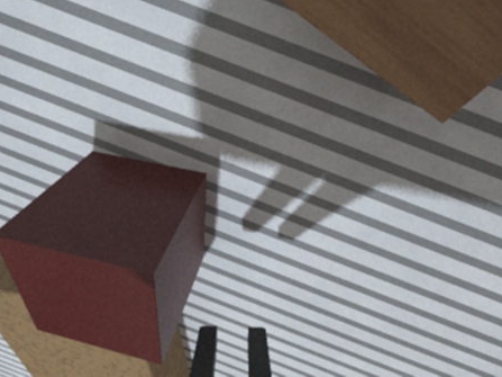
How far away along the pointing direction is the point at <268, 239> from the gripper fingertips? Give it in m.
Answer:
0.042 m.
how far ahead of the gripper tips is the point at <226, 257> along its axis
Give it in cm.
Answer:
5.1 cm.
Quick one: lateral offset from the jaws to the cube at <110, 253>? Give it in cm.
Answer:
4.0 cm to the left.
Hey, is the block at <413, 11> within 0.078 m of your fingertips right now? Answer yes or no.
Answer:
No.
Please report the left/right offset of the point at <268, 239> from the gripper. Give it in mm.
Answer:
18 mm to the right.
